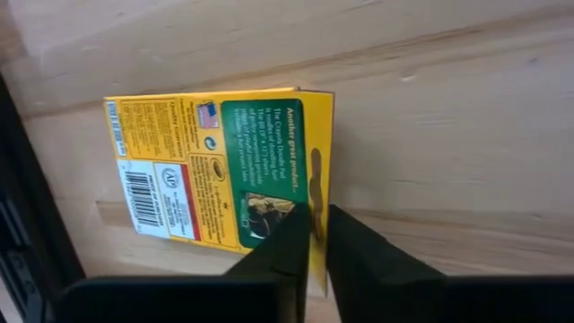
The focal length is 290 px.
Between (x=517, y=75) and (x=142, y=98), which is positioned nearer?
(x=517, y=75)

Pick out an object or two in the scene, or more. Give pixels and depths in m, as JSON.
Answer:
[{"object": "box", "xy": [224, 170], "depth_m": 0.105}]

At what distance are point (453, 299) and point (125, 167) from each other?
0.423 feet

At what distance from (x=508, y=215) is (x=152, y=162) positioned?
0.425 ft

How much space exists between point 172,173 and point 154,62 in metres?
0.05

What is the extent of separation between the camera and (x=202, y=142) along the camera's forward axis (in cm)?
10.4

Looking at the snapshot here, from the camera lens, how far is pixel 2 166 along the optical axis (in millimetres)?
169

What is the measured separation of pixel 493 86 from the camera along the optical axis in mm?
81

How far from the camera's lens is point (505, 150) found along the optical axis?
8.6 cm

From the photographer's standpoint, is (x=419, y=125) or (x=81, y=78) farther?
(x=81, y=78)

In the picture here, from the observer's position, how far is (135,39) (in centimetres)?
11.8

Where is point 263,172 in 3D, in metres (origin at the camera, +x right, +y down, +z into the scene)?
(-0.009, 0.003, 0.099)

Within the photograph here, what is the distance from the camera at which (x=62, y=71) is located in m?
0.14

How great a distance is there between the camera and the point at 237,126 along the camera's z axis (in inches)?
3.81

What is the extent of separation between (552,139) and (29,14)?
0.693 ft

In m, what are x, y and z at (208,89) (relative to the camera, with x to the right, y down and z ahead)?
(-0.032, -0.029, 0.114)

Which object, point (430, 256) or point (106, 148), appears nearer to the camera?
point (430, 256)

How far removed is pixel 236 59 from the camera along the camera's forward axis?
0.347 ft
